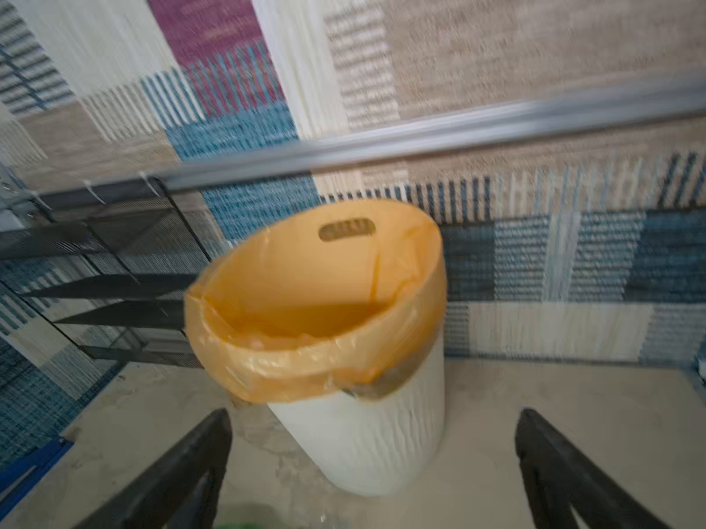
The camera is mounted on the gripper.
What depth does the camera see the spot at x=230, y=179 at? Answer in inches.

17.5 inches

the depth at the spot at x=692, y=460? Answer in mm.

333 millimetres

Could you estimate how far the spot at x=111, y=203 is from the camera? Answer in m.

0.537 metres

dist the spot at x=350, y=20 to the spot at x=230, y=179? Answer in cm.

25.1 centimetres

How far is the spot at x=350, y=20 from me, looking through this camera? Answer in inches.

12.4 inches

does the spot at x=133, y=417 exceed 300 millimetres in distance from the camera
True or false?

true

